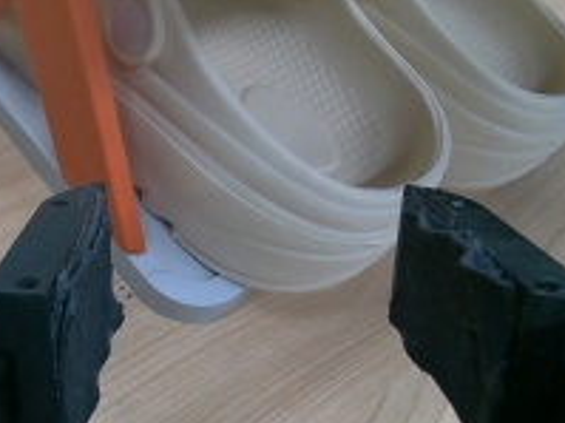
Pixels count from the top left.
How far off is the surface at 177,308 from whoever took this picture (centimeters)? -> about 19.5 centimeters
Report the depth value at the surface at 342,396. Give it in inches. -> about 8.3 inches
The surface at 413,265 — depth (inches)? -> about 4.0 inches
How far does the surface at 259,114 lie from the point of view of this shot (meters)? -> about 0.207 meters
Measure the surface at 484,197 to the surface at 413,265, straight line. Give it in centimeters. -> about 21.0 centimeters
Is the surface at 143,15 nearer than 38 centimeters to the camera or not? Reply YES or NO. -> YES
